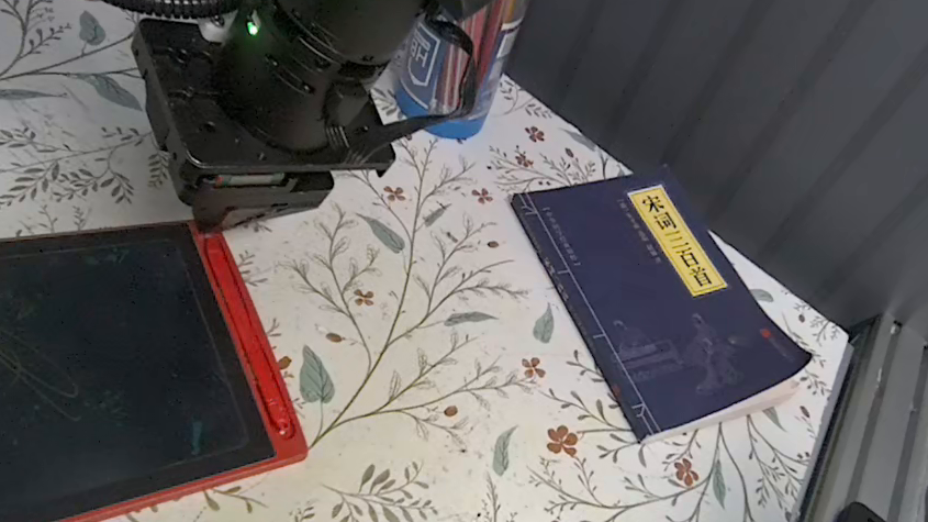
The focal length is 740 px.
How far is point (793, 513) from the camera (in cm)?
44.1
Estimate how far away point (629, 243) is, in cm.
50.4
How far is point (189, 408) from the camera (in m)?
0.335
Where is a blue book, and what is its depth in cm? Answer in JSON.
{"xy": [695, 358], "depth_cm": 46.2}
